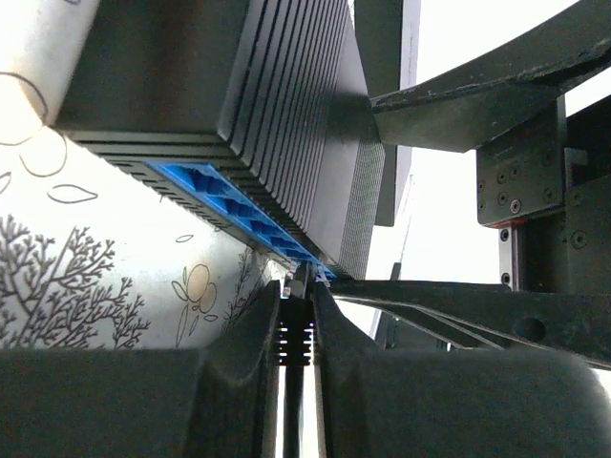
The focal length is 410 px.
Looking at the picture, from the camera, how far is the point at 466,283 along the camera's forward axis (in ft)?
0.460

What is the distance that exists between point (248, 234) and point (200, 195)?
30 millimetres

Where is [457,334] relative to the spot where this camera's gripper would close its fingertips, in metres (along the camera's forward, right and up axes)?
(0.020, 0.065, -0.023)

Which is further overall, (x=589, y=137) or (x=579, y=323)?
(x=589, y=137)

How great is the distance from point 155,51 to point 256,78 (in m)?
0.016

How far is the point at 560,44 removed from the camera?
13.3 centimetres

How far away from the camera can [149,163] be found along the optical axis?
0.071m

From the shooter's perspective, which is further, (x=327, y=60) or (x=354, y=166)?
(x=354, y=166)

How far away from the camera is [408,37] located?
0.243 metres

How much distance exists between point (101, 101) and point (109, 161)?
13 millimetres

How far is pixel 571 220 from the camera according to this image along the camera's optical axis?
0.144 meters

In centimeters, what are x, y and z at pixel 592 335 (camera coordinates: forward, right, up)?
(11.1, 7.9, -2.9)

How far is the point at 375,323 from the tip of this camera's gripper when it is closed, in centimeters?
32.3

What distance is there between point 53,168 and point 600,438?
0.073m

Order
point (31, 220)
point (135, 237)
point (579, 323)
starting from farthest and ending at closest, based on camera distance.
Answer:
point (579, 323) → point (135, 237) → point (31, 220)

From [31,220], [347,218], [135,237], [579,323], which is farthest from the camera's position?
[347,218]

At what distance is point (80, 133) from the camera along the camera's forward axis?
62mm

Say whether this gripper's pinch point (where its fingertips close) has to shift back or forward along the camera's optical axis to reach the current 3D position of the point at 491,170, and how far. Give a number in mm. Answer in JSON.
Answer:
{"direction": "forward", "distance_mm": 40}

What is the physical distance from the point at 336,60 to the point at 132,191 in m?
0.063

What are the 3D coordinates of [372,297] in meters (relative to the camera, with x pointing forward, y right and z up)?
(0.154, 0.025, -0.026)

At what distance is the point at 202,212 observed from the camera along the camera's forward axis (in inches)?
3.83

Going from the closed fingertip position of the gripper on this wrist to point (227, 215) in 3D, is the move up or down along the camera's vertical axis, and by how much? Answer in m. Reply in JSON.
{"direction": "up", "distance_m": 0.024}

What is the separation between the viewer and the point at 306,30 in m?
0.086

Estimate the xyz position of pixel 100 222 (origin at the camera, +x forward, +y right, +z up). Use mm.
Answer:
(73, -37, 1)

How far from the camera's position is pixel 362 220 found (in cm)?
16.3

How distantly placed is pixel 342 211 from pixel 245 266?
3.5 centimetres
